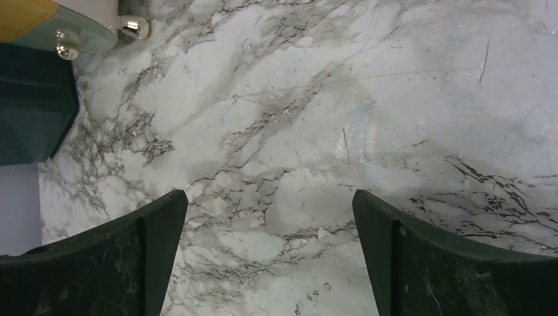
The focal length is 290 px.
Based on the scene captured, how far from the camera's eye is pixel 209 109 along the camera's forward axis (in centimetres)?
26.9

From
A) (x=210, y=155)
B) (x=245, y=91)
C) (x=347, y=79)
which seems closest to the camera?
(x=347, y=79)

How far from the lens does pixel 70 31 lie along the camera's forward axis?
285mm

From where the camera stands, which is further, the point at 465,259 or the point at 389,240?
the point at 389,240

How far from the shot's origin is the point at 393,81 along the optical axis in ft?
0.548

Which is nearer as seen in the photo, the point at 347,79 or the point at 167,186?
the point at 347,79

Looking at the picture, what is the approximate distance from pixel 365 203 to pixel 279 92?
0.120m

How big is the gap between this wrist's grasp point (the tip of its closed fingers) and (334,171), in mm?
62

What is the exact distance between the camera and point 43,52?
452 mm

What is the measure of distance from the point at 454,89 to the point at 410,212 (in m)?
0.071

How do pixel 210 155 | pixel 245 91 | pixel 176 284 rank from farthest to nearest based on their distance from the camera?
pixel 176 284 > pixel 210 155 > pixel 245 91

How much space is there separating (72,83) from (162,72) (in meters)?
0.271

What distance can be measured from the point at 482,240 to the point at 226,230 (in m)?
0.193

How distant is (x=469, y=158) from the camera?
145 millimetres

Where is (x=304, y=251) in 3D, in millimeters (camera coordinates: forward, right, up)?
(209, 18, -67)

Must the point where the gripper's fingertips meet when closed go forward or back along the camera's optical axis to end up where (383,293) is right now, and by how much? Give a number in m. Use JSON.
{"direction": "back", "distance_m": 0.041}

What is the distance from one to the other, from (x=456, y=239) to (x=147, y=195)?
338 millimetres

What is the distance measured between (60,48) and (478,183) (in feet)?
1.385

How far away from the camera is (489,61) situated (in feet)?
0.455

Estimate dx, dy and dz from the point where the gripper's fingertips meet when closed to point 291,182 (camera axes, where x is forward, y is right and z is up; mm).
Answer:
(65, 14, 2)

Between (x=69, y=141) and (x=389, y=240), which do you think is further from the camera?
(x=69, y=141)

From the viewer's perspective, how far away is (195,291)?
0.293 metres

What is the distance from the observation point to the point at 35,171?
2.160 ft

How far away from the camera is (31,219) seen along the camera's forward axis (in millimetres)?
655

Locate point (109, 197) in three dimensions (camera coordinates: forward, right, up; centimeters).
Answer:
(41.3, -25.0, -5.5)

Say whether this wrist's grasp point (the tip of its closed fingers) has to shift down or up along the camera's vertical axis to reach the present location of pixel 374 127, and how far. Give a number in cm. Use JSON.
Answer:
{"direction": "up", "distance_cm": 3.8}

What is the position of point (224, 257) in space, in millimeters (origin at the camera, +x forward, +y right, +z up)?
(263, -52, -90)
